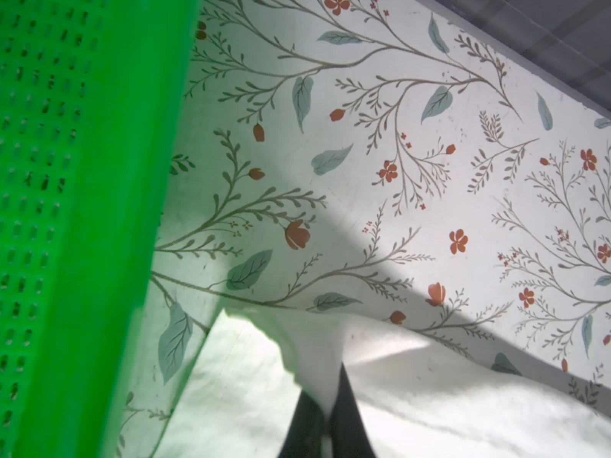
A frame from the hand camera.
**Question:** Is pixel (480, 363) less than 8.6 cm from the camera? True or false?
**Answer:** false

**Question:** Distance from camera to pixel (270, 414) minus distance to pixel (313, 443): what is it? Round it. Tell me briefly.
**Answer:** It's 9 cm farther away.

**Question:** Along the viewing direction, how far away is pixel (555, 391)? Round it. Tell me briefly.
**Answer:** It's roughly 17 cm from the lens.

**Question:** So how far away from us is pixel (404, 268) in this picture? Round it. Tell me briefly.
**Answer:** Roughly 17 cm.

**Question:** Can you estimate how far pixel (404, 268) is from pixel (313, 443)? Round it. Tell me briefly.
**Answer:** Estimated: 13 cm.

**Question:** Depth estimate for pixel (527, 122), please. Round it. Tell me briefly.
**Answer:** It's about 19 cm away.

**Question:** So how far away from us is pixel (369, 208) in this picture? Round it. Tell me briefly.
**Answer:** Looks like 17 cm.

